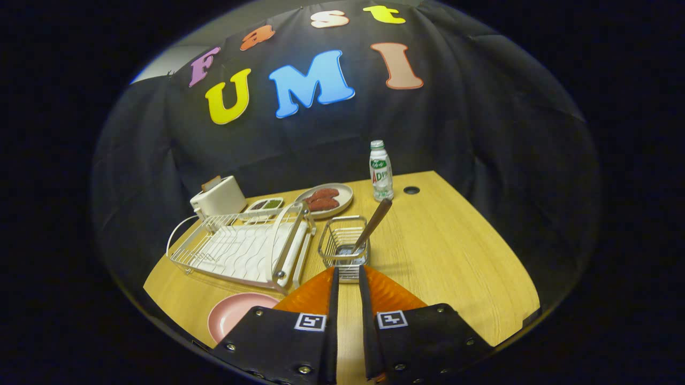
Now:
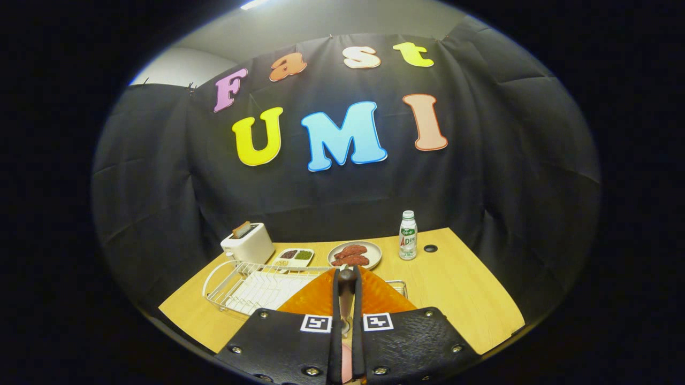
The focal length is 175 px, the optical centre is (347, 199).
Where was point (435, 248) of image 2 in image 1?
[417, 190]
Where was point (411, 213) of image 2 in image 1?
[379, 142]
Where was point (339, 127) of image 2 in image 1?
[305, 74]
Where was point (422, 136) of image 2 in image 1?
[393, 76]
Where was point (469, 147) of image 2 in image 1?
[450, 91]
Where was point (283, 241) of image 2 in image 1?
[256, 195]
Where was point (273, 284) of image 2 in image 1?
[238, 237]
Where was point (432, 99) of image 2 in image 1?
[403, 47]
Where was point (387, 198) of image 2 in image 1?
[359, 136]
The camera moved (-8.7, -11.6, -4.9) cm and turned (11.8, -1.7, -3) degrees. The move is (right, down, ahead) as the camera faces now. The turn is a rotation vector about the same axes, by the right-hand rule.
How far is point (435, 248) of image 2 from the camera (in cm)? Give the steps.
In image 1: (417, 190)
Lens distortion: too large to triangulate
Estimated depth ≈ 55.0 cm
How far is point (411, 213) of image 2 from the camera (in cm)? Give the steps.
In image 1: (379, 142)
Lens distortion: too large to triangulate
Estimated depth ≈ 49.5 cm
